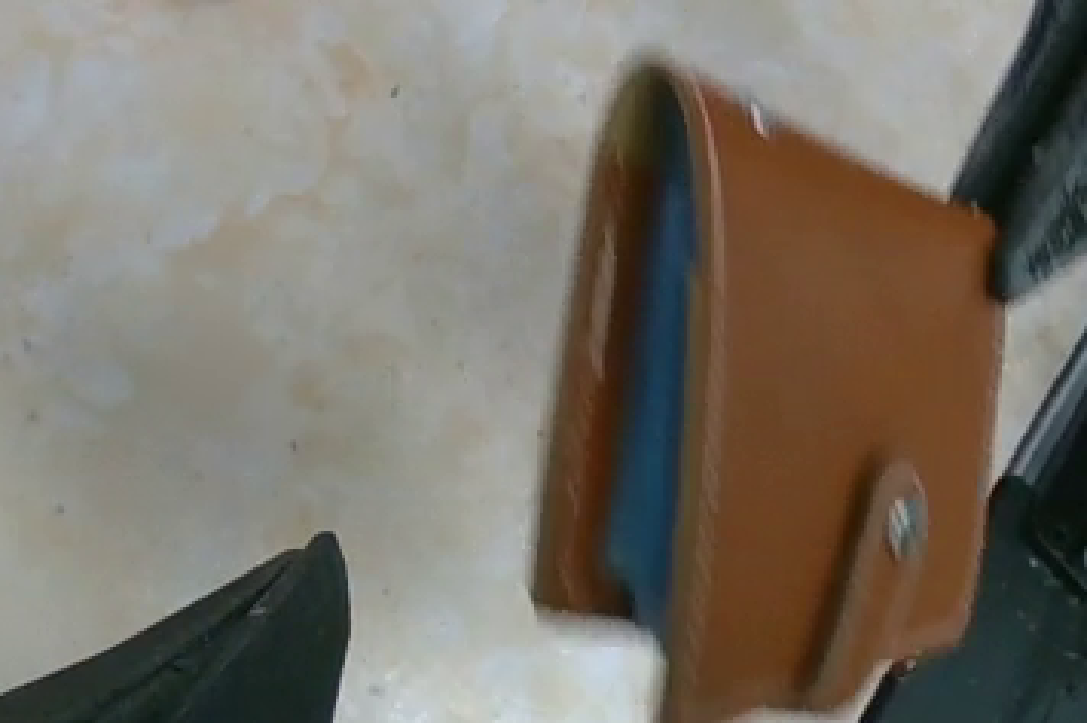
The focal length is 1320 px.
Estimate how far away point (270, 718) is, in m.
0.123
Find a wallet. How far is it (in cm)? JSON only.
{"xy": [786, 318], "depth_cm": 17.3}
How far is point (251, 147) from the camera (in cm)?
40.1
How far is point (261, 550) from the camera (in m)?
0.364
